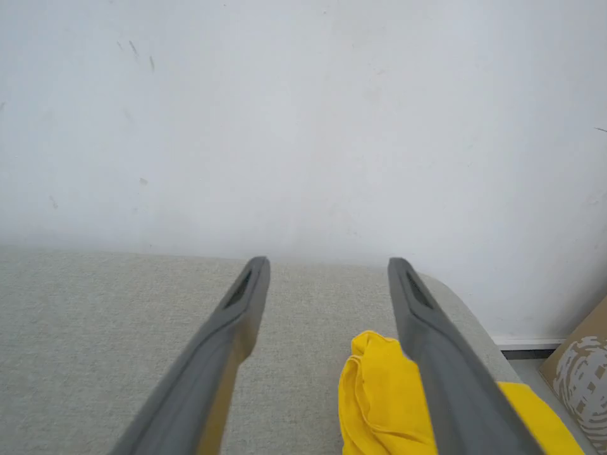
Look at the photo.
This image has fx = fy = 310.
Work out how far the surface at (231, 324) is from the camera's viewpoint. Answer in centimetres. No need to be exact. 8 centimetres
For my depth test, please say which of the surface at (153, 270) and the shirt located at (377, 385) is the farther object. the surface at (153, 270)
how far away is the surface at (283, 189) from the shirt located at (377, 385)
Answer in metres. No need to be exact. 0.30 metres
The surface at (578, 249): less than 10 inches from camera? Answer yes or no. no
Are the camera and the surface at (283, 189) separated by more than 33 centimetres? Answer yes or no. yes
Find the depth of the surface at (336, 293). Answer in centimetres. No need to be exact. 37 centimetres
